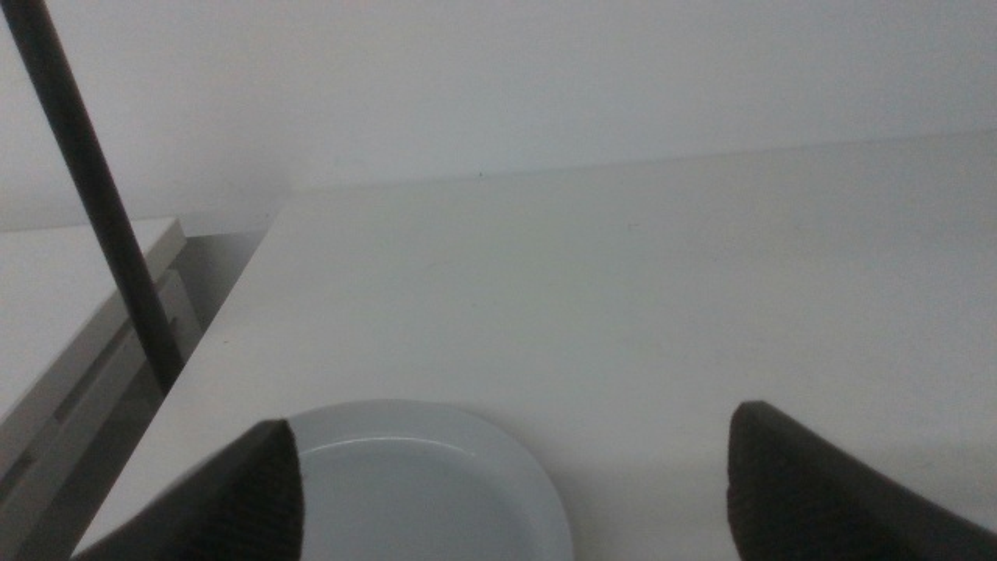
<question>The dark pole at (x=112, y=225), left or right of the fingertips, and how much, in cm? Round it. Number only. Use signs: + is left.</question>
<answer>22</answer>
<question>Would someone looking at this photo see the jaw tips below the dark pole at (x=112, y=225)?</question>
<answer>yes</answer>
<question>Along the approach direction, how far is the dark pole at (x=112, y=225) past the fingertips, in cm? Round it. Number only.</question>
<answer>28</answer>
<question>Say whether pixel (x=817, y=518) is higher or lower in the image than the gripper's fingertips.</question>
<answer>lower</answer>
